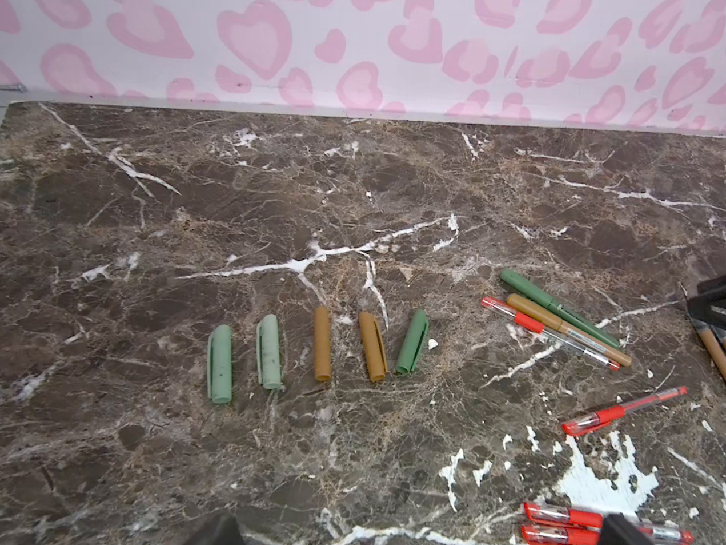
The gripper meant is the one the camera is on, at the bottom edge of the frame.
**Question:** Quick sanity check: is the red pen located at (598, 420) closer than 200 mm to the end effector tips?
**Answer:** No

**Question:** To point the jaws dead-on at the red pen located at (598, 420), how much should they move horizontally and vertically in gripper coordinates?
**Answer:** Right: 165 mm / down: 148 mm

